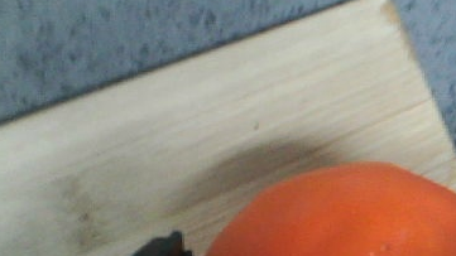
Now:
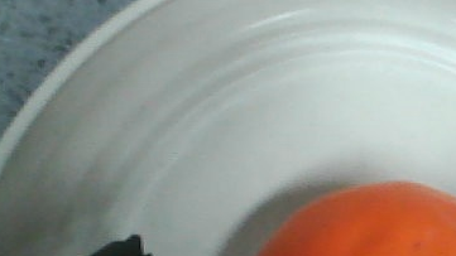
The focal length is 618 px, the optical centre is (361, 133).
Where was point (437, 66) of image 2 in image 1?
out of view
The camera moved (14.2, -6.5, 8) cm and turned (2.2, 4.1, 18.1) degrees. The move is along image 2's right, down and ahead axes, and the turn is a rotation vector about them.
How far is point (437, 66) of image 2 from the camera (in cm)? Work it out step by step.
Match in image 1: out of view, so can't triangulate
Depth by eye ≈ 18.2 cm
